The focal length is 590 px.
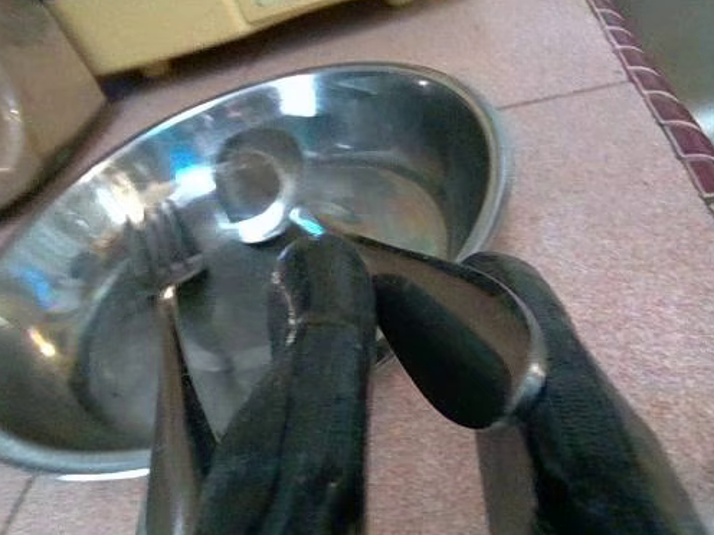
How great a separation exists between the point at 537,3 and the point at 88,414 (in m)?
0.26

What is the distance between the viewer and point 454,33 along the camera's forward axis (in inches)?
11.02

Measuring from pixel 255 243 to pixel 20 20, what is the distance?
171 millimetres

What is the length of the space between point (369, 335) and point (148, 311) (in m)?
0.14

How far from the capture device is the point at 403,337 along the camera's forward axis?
84 mm

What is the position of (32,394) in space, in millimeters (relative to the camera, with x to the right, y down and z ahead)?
(-91, 36, 167)

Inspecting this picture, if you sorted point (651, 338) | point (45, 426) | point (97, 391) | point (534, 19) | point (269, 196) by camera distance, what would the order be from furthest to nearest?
point (534, 19)
point (269, 196)
point (97, 391)
point (45, 426)
point (651, 338)

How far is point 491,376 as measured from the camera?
0.07 m

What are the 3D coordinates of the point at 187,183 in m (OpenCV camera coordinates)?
(-0.065, -0.032, 0.225)

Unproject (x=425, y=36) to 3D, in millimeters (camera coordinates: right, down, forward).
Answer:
(34, -115, 286)

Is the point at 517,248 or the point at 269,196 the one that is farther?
the point at 269,196

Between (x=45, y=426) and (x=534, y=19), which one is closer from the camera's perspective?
(x=45, y=426)

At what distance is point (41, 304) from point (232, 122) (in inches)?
3.69

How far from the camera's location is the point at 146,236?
0.21m

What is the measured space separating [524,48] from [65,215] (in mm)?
198

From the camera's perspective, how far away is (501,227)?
17.5cm

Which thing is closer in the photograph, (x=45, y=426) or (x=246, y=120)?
(x=45, y=426)

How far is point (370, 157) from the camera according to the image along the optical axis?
214 millimetres

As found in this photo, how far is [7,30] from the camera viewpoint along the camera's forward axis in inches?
10.32

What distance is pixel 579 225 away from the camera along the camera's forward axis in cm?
16.6

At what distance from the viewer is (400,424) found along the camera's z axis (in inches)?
5.10

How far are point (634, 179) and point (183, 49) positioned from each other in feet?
0.78

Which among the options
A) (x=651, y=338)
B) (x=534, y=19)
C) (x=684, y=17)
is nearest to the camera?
(x=651, y=338)
